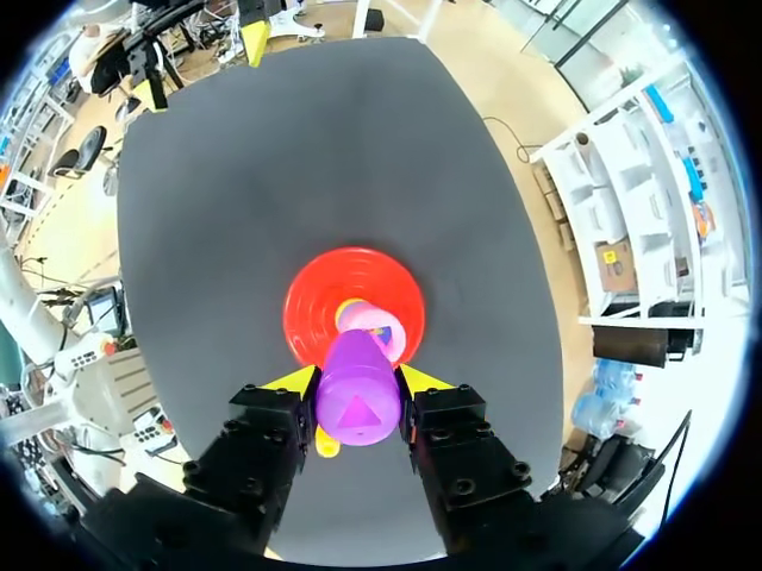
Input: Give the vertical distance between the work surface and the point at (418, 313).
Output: ~2.1 centimeters
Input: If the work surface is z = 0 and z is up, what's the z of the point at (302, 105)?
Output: ~0.0 centimeters
